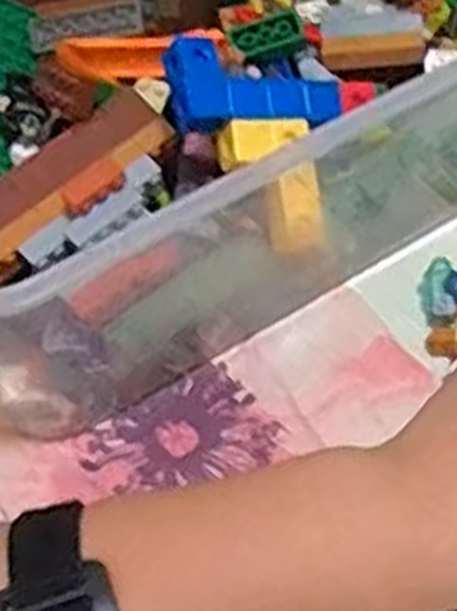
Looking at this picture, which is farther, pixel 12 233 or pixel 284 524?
pixel 12 233

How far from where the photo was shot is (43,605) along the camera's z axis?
11.61 inches

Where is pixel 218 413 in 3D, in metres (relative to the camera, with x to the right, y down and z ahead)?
(-0.004, 0.043, 0.418)

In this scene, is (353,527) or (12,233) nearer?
(353,527)

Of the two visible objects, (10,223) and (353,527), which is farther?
(10,223)

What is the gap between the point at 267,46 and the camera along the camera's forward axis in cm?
46.3

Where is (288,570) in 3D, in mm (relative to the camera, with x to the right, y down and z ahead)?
(17, 77, 305)

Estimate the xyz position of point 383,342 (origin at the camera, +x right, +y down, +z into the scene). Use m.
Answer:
(0.064, 0.015, 0.434)

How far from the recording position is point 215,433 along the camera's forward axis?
41.3 centimetres

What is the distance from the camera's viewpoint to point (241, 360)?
17.04 inches

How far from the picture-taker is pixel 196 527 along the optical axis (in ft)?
1.022

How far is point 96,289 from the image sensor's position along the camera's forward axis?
414 millimetres

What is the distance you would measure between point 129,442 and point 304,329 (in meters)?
0.087

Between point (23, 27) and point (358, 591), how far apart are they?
11.26 inches

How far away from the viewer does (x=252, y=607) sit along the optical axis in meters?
0.304

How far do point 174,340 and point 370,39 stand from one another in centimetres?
18.4

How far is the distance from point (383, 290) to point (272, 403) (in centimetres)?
7.2

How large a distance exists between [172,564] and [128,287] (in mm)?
140

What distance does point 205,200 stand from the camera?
329mm

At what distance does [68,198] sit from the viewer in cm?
42.4

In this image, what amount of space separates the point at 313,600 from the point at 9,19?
286 millimetres
